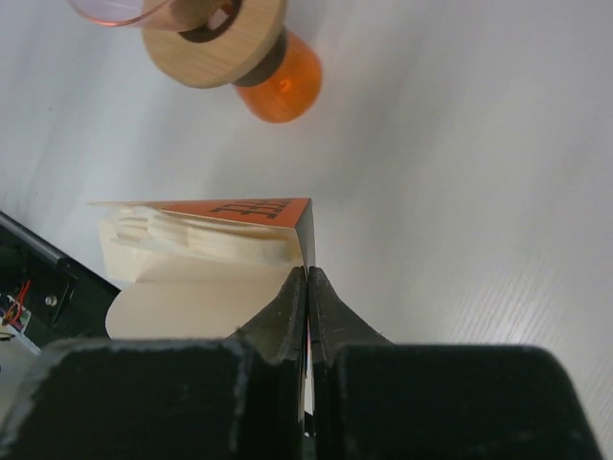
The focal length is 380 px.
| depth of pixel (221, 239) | 14.3 cm |
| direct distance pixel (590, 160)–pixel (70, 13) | 65.3 cm |
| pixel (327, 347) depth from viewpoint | 7.3 cm |
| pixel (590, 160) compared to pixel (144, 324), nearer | pixel (144, 324) |
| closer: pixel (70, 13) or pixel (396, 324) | pixel (396, 324) |
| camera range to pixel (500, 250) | 32.0 cm |
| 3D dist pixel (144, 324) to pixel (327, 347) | 14.2 cm |
